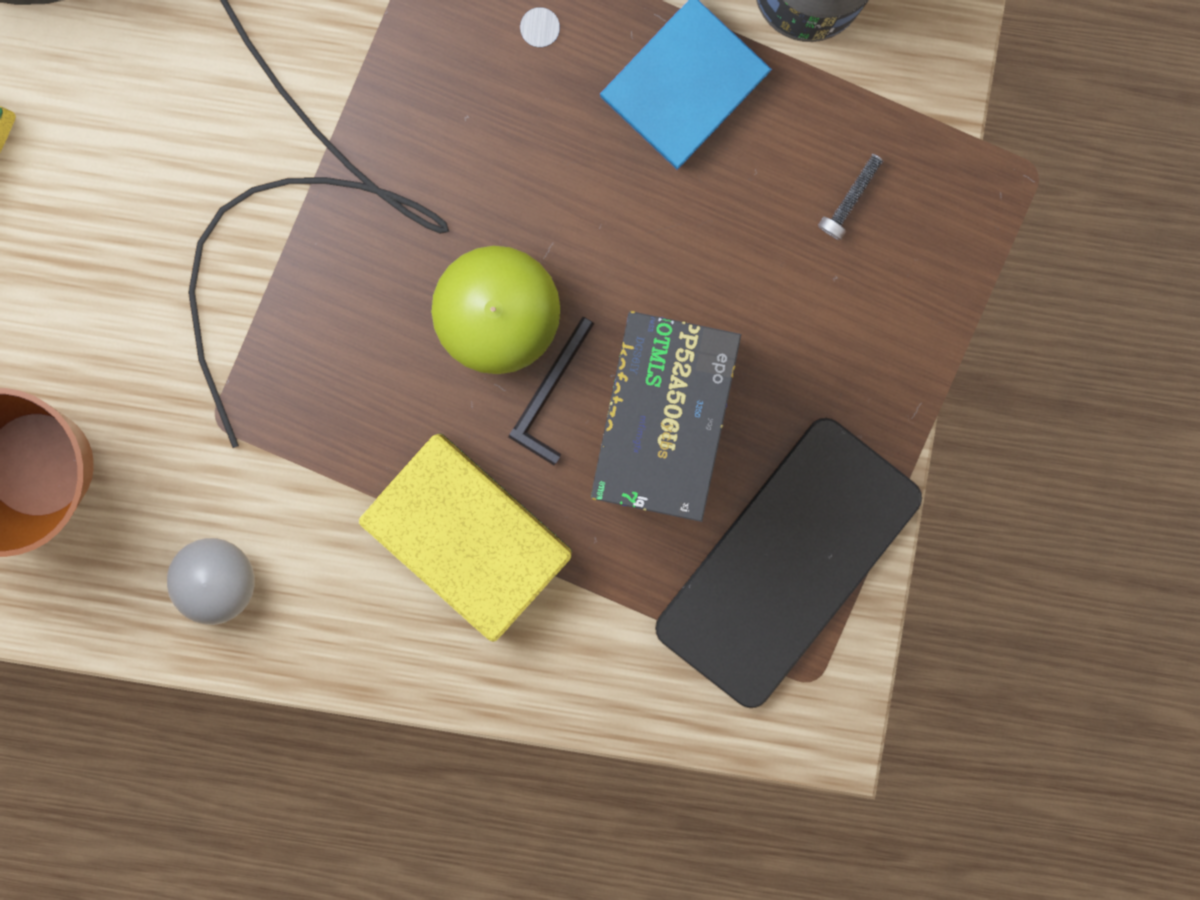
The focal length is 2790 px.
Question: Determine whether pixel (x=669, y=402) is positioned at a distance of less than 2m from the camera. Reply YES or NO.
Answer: YES

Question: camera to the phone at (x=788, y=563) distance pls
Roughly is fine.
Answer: About 1.6m

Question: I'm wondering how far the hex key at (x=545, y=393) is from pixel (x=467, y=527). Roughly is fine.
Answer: About 0.1m

